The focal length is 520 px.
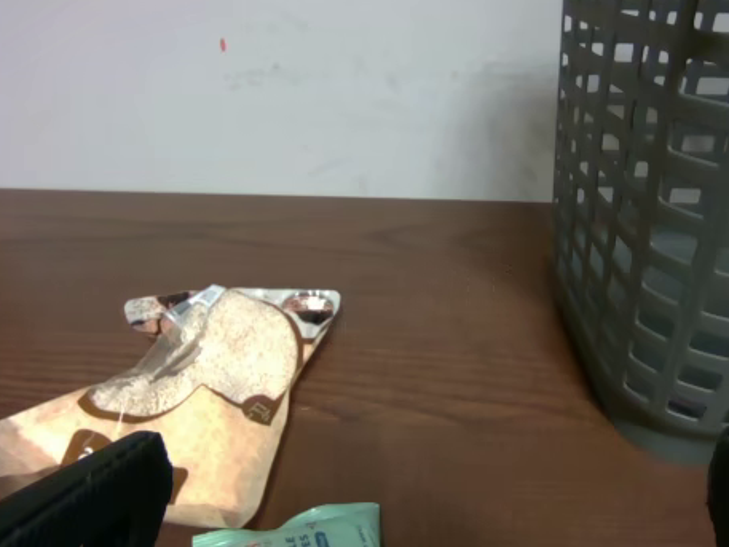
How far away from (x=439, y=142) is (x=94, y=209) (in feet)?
1.295

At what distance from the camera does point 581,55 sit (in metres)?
0.297

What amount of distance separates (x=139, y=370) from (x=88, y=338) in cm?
11.0

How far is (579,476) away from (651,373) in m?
0.074

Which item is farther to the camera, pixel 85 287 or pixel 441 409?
pixel 85 287

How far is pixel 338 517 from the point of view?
247mm

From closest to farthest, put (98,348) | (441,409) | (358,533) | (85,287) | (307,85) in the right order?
(358,533) → (441,409) → (98,348) → (85,287) → (307,85)

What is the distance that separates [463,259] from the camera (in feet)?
1.615

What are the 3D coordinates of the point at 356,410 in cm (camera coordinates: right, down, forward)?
(-0.4, 8.8, 33.2)

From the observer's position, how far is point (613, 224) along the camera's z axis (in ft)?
0.874

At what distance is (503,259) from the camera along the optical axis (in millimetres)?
490

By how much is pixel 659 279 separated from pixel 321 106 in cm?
42.1

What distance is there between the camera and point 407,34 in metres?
0.519

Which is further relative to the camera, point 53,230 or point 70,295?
point 53,230

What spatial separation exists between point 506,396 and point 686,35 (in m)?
0.232

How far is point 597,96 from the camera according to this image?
276mm

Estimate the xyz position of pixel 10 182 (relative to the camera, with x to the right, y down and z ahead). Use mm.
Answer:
(-427, -110, 669)

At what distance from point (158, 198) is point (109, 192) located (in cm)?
7.2

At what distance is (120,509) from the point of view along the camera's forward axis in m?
0.088

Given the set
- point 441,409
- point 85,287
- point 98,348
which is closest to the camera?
point 441,409

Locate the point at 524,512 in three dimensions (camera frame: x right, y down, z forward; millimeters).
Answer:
(84, 126, 263)

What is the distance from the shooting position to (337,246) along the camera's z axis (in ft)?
1.711

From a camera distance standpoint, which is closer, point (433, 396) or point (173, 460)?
point (173, 460)
